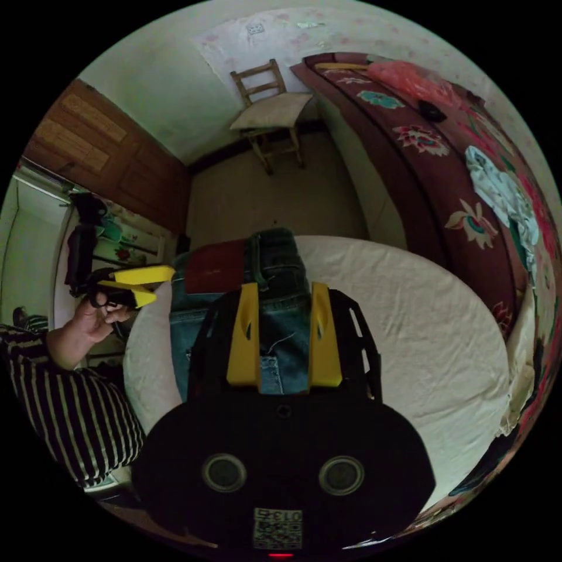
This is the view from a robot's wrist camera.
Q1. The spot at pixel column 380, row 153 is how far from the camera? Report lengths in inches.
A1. 12.7

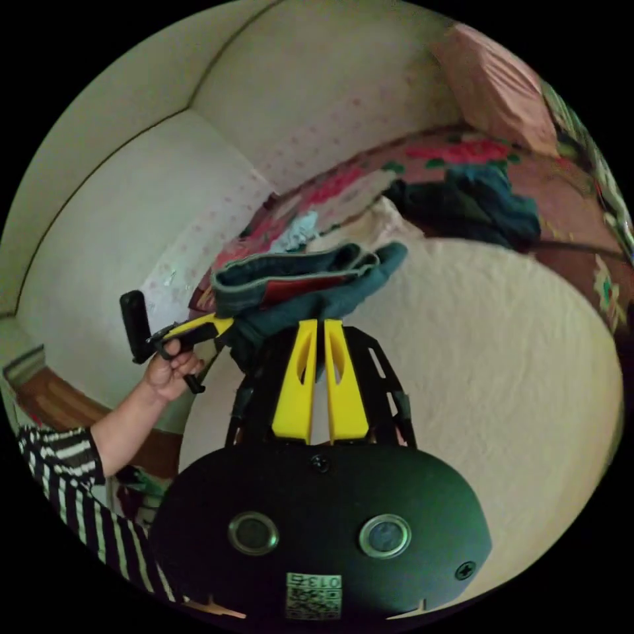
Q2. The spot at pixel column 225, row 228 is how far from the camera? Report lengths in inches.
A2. 70.3

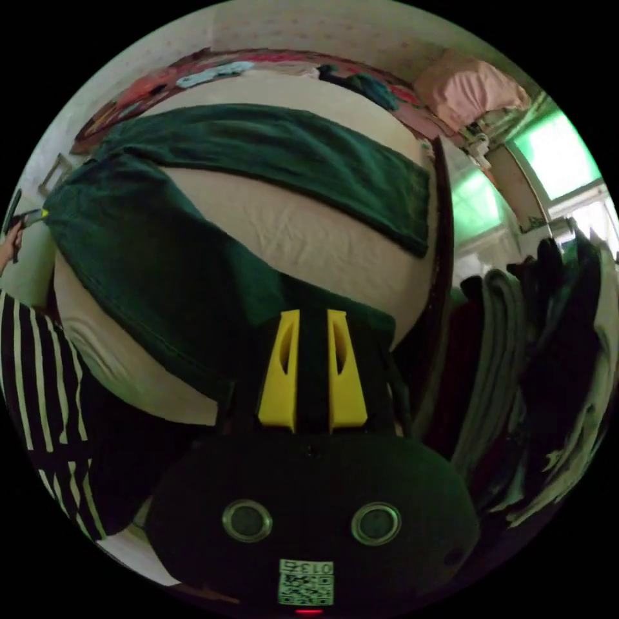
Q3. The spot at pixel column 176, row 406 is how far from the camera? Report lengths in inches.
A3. 6.5

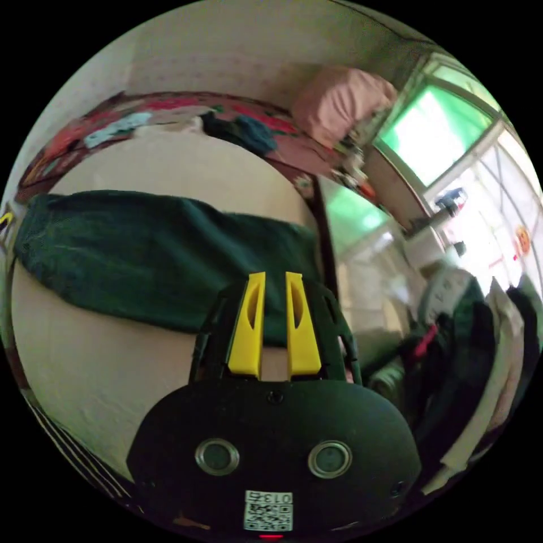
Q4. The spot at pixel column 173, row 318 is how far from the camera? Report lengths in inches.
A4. 8.4

